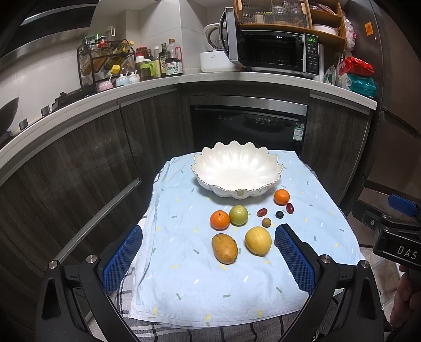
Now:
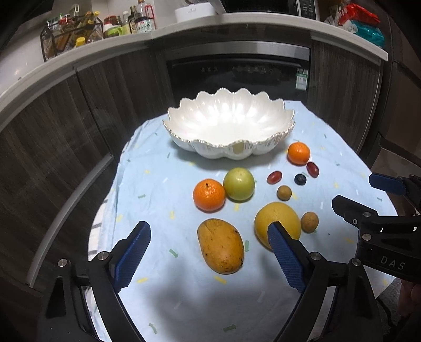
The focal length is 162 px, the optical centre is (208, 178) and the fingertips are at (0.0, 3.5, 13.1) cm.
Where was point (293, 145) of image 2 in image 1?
[278, 191]
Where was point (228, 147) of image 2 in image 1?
[234, 192]
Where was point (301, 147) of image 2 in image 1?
[283, 193]
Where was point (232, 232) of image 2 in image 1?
[232, 240]
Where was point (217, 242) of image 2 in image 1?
[224, 244]
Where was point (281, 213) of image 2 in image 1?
[262, 234]
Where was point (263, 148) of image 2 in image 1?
[257, 193]
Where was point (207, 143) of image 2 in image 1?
[221, 188]
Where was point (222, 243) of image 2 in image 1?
[226, 245]
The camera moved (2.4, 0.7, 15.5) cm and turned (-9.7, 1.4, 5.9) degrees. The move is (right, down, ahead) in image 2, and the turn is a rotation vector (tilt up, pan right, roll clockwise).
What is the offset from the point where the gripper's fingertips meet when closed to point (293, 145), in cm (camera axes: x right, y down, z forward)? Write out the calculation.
Match in image 1: (278, 191)
Lens distortion: too large to triangulate
Depth by eye ≈ 26.7 cm
Right of the camera ≈ 15.9 cm
Down from the camera ≈ -6.2 cm
From the fingertips = (right, down, depth) − fingertips = (15.9, -6.2, 26.7) − (0.0, 3.5, 13.1) = (15.9, -9.7, 13.6) cm
Between the fingers? no
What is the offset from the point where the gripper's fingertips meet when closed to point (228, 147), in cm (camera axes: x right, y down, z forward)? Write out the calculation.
Match in image 1: (234, 192)
Lens distortion: small
Without the rotation = (234, 192) rotated by (9.7, -1.4, -5.9) degrees = (230, 162)
Parallax in y = 162 − 147 = 15 px
Pixels from centre = 162 − 178 = -16 px
Depth = (focal length × move down − pixels from centre × move ahead) ÷ parallax = (162 × 0.7 − (-16) × 15.5) ÷ 15 = (113.4 − (-248)) ÷ 15 = 361.4 ÷ 15 = 24.1 cm
Right of the camera ≈ 3.1 cm
Down from the camera ≈ -4.7 cm
From the fingertips = (right, down, depth) − fingertips = (3.1, -4.7, 24.1) − (0.0, 3.5, 13.1) = (3.1, -8.2, 11.0) cm
Between the fingers? no
